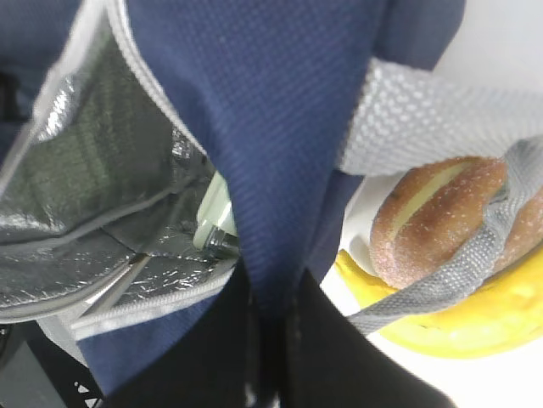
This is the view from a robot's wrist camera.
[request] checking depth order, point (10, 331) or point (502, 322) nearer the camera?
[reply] point (502, 322)
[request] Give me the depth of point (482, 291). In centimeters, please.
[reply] 20.8
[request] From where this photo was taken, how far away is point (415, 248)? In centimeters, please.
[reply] 20.0
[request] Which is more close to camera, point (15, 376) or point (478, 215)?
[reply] point (478, 215)
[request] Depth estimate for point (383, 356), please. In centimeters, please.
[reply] 6.9
